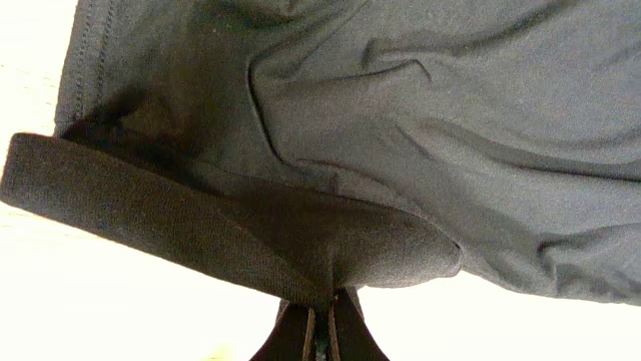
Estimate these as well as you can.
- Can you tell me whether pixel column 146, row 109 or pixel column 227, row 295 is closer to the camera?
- Pixel column 146, row 109
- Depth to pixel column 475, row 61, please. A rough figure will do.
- 17 centimetres
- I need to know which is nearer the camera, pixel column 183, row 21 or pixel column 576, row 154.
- Pixel column 183, row 21
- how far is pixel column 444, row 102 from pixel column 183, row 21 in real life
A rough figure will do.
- 15 centimetres
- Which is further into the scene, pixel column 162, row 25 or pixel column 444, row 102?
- Pixel column 444, row 102
